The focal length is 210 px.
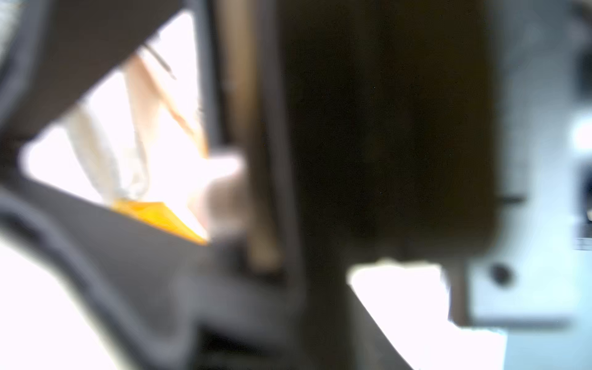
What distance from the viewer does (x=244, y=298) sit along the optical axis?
36mm

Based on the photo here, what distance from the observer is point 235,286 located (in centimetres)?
3.7

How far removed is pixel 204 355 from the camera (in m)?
0.042

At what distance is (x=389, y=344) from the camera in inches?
2.66

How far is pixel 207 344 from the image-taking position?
42 millimetres

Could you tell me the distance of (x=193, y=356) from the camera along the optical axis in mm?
37

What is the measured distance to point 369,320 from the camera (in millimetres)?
60

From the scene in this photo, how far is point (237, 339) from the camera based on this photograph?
0.138 ft
